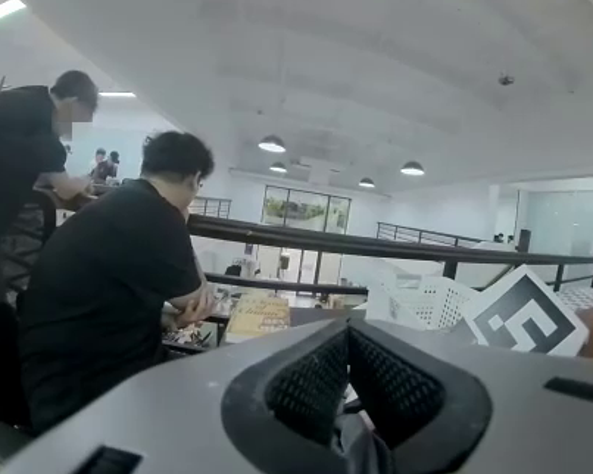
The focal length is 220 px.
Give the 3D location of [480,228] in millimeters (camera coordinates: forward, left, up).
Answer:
(3502, -3621, 60)

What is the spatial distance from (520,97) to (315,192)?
18.554 feet

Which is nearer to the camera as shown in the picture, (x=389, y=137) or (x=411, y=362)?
(x=411, y=362)

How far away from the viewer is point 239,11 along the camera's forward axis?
81.98 inches

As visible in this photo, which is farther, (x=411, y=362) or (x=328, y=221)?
(x=328, y=221)

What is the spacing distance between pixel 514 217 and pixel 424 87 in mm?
3239

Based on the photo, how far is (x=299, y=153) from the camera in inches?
236.35

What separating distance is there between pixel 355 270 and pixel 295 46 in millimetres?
6253

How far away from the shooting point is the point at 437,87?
268.2cm

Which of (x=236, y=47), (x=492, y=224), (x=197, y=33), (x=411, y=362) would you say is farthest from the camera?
(x=492, y=224)

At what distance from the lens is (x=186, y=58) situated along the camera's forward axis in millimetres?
2511

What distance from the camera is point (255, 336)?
0.531 metres

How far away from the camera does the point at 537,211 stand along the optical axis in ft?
9.125

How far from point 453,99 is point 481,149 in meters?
1.180

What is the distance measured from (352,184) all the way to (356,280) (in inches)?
122.08

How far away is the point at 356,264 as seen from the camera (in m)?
7.038

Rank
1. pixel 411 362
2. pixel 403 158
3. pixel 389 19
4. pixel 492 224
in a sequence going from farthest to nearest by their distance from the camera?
pixel 403 158, pixel 492 224, pixel 389 19, pixel 411 362

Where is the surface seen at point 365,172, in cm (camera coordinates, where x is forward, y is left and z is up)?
(626.4, -205.8, 192.4)

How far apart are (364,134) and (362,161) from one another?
121.4cm

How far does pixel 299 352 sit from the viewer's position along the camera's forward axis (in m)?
0.080

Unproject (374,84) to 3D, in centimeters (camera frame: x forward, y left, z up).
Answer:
(312.5, -127.3, 263.7)

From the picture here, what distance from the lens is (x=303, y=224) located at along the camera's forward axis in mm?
6960

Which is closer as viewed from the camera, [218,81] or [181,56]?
[181,56]
